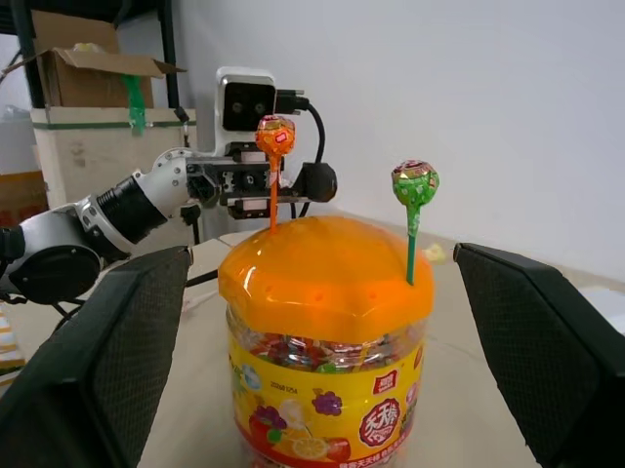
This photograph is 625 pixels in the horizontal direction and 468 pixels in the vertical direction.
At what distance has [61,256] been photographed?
31.3cm

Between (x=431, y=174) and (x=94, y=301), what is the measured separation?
14.3cm

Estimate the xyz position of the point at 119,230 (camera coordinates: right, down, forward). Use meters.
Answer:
(-0.166, -0.002, 0.340)

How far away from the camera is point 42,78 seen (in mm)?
1039

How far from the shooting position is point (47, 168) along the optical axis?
1013 millimetres

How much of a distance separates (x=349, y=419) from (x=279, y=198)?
0.17 m

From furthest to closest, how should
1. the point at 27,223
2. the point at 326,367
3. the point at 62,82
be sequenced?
the point at 62,82 → the point at 27,223 → the point at 326,367

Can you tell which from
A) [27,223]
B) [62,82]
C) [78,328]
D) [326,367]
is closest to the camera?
[78,328]

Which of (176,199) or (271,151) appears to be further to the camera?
(176,199)

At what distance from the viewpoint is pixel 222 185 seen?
0.973 ft

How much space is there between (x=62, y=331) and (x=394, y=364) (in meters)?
0.19

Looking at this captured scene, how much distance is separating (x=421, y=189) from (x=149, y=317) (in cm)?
12.9

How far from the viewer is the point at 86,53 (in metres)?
0.93

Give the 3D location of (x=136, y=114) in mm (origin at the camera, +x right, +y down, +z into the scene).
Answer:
(-462, -320, 1036)

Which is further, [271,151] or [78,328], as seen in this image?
[271,151]

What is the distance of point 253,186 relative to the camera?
0.987 ft

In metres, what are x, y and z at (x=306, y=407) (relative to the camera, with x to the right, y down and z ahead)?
(-0.001, 0.098, 0.215)

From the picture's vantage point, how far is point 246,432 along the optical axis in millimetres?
254

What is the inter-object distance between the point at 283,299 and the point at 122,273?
0.13 meters

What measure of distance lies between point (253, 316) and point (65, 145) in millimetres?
977

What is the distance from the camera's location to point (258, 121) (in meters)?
0.31

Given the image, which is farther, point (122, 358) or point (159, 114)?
point (159, 114)

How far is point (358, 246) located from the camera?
232 mm
